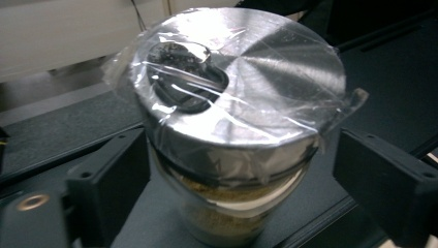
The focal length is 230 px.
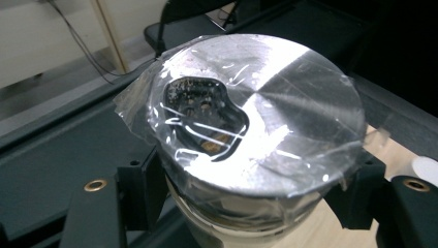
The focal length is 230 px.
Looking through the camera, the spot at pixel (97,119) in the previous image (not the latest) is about 1.42 metres away.
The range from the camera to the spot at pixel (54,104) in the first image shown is 1.50 metres.
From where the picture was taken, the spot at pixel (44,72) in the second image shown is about 1.66 metres away.
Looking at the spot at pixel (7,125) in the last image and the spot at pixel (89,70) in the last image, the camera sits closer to the spot at pixel (7,125) in the last image.
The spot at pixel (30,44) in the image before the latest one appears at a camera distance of 1.27 metres.
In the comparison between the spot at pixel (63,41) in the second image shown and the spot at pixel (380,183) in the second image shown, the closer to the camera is the spot at pixel (380,183) in the second image shown.
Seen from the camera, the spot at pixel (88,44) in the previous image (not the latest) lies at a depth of 1.42 metres.
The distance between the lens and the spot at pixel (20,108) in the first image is 1.47 metres.
